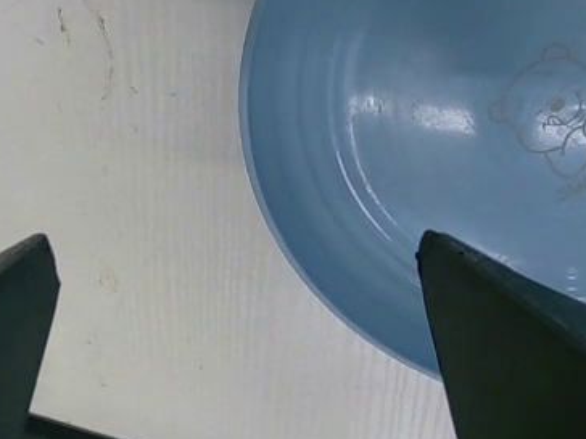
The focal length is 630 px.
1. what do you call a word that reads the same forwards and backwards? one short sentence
it's called a palindrome.
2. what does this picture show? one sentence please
a shiny blue plate with a cartoon bear on it sits on a pale, slightly marked surface, with dark gripper fingers at the edges.
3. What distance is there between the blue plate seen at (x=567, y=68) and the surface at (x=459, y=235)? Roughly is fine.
0.07 m
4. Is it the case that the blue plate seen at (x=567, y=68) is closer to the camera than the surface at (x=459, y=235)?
yes
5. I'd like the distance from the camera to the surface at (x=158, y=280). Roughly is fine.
0.28 m
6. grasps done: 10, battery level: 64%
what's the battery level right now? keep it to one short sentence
the battery level is 64%.
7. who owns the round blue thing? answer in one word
unknown
